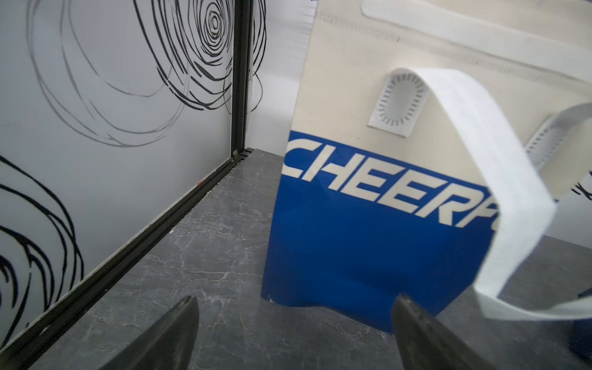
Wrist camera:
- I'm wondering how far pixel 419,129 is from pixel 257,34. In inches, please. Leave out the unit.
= 19.6
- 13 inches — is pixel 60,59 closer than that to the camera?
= yes
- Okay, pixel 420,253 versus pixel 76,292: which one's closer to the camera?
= pixel 420,253
